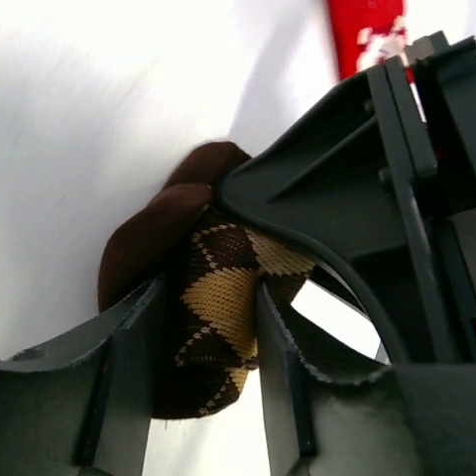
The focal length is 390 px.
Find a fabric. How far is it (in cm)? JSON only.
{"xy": [212, 258], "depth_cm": 13.5}
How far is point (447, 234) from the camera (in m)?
0.092
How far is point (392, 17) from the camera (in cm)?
25.6
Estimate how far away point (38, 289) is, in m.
0.136
